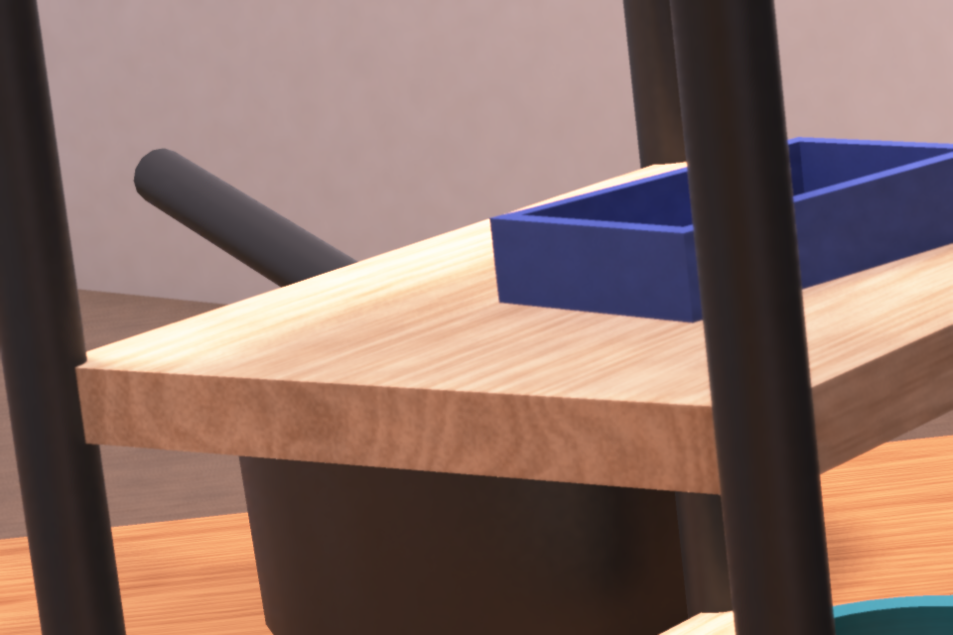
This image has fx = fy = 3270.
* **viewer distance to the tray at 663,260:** 705 mm
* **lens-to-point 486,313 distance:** 739 mm
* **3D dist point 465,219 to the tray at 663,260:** 3776 mm
